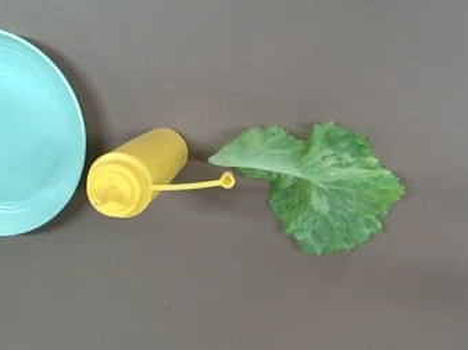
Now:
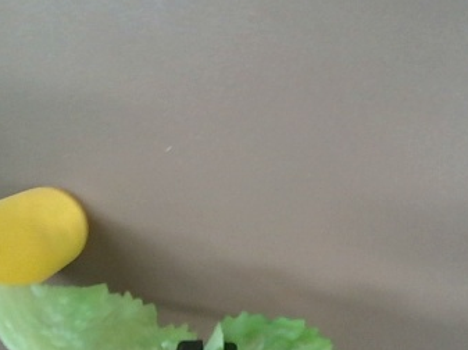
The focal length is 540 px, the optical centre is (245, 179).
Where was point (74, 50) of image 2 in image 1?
[173, 44]
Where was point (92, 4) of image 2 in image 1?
[182, 16]
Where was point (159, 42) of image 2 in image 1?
[224, 35]
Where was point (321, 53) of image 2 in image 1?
[319, 34]
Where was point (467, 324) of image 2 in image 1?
[414, 182]
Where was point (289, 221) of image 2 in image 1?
[308, 133]
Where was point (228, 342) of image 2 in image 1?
on the gripper
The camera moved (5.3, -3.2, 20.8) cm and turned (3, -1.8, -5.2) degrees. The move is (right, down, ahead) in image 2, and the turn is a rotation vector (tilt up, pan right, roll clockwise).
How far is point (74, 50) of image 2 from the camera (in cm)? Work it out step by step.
In image 1: (173, 44)
Lens distortion: small
Corrected for the turn = (173, 44) rotated by (-3, 1.8, 5.2) degrees = (202, 69)
Parallax in x = 202 − 74 = 128 px
Pixels from centre = 202 − 245 = -43 px
Depth = (focal length × move right − pixels from centre × move ahead) / parallax = (540 × 5.3 − (-43) × 20.8) / 128 = (2862 − (-894.4)) / 128 = 3756.4 / 128 = 29.3 cm
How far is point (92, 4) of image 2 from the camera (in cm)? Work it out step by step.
In image 1: (182, 16)
Lens distortion: small
Corrected for the turn = (182, 16) rotated by (-3, 1.8, 5.2) degrees = (213, 43)
Parallax in x = 213 − 92 = 121 px
Pixels from centre = 213 − 245 = -32 px
Depth = (focal length × move right − pixels from centre × move ahead) / parallax = (540 × 5.3 − (-32) × 20.8) / 121 = (2862 − (-665.6)) / 121 = 3527.6 / 121 = 29.2 cm
